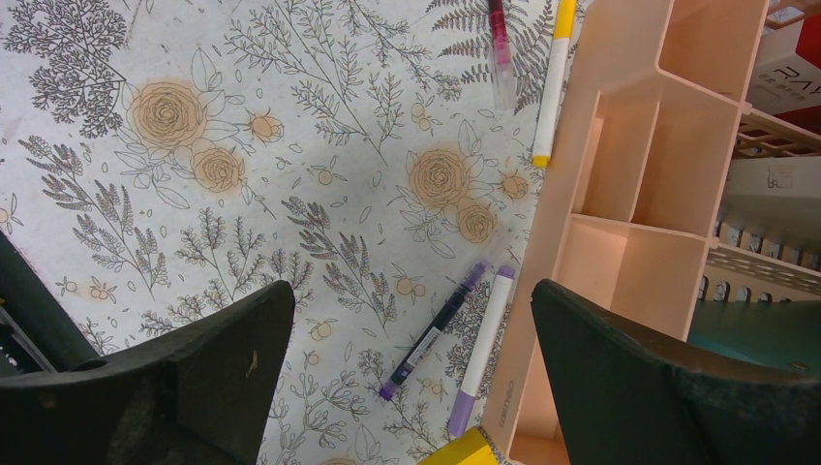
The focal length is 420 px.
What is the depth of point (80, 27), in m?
0.23
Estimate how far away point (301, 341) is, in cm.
27.1
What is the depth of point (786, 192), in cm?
22.1
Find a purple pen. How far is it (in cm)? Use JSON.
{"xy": [500, 241], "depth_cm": 30.1}
